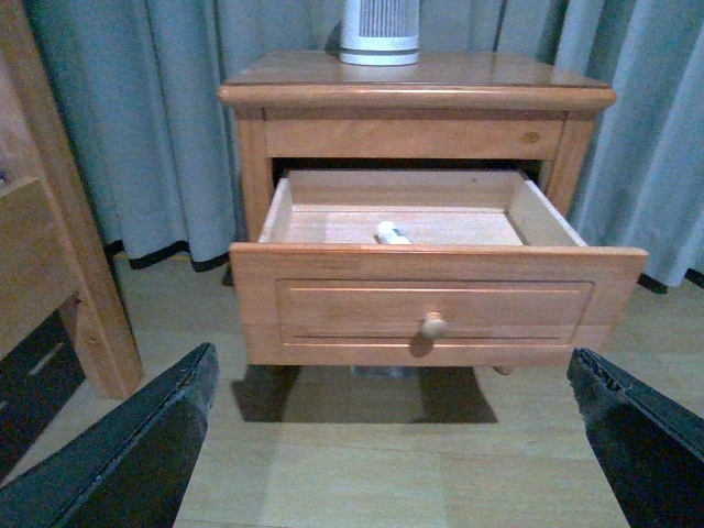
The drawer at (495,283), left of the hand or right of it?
The side of the gripper that the drawer at (495,283) is on is the right.
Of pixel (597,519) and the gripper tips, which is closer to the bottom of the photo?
Pixel (597,519) is closer to the bottom edge than the gripper tips.
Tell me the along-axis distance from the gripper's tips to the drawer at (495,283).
Looking down the gripper's axis, the fingertips are behind the drawer at (495,283) by 27.4 cm.
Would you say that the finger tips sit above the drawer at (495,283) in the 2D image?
No.
